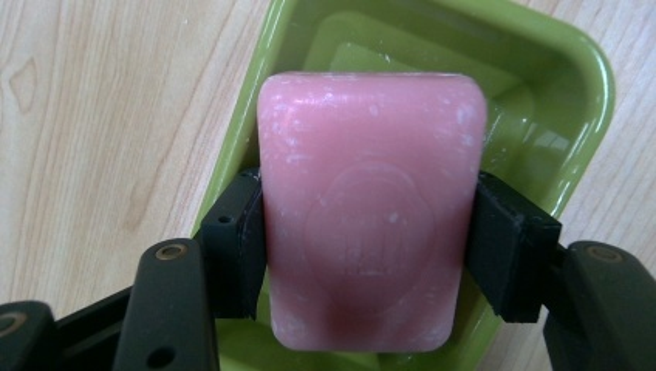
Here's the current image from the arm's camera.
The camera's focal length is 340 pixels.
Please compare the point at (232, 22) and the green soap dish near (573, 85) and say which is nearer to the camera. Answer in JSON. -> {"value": "green soap dish near (573, 85)"}
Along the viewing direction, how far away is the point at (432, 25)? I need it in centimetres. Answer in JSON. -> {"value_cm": 9.2}
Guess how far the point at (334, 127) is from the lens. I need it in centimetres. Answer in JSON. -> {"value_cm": 6.9}
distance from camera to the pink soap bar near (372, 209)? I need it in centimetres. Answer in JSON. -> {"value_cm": 7.3}
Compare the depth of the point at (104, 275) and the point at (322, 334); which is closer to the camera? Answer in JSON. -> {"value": "point at (322, 334)"}
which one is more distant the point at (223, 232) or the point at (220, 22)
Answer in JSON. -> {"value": "point at (220, 22)"}
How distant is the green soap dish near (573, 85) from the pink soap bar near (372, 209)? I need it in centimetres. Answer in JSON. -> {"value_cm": 6.4}
